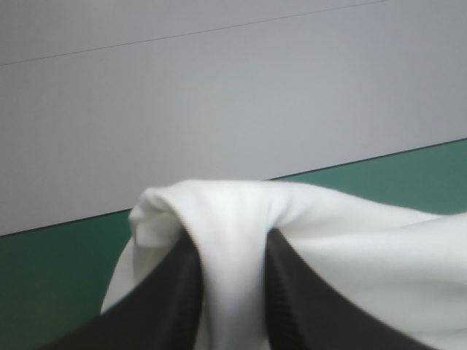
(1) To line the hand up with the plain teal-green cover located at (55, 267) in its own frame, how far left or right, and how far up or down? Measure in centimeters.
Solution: 13.2 left / 10.3 down
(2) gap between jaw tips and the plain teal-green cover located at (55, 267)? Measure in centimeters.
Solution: 21.0
